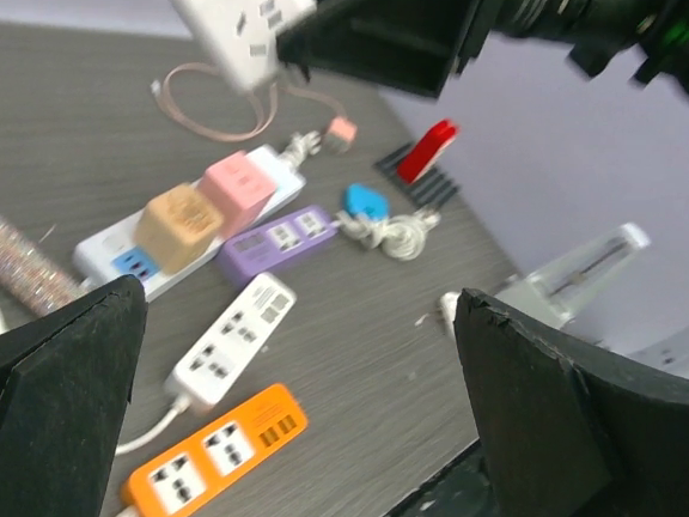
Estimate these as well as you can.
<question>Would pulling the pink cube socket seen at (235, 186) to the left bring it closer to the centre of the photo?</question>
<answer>No.</answer>
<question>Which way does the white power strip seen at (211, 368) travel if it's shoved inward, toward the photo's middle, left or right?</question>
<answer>Right.</answer>
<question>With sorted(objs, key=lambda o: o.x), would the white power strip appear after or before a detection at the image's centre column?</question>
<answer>Before.</answer>
